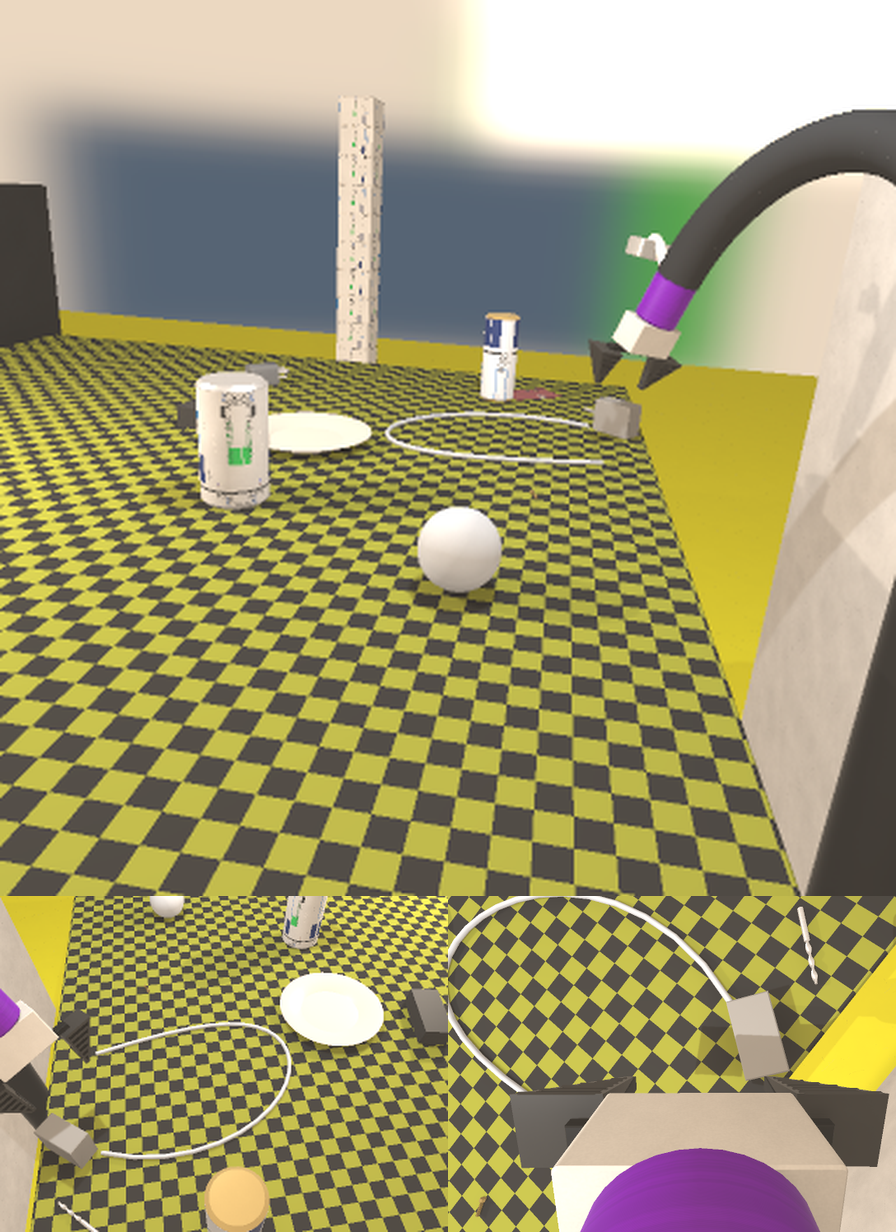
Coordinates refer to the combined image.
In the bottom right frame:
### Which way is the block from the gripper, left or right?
Right.

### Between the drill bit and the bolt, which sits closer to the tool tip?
The drill bit.

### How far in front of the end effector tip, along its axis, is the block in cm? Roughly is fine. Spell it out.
Three centimetres.

